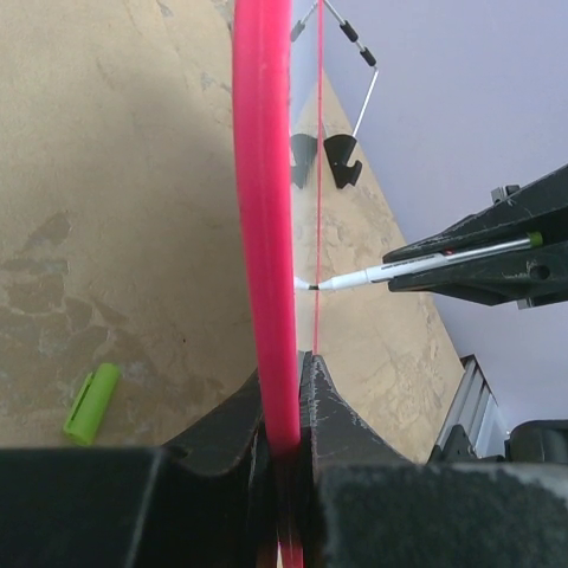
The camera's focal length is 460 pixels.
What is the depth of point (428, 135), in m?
0.702
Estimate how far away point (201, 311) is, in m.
0.320
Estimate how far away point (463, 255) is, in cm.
25.6
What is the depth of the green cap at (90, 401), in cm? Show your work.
Real size ≈ 1.5 cm
Edges: (77, 397), (106, 408)
Size in the image = √((106 - 77)² + (408 - 397)²) = 31 px
Depth = focal length · real size / size in the image = 460 · 1.5 / 31 = 22.3 cm
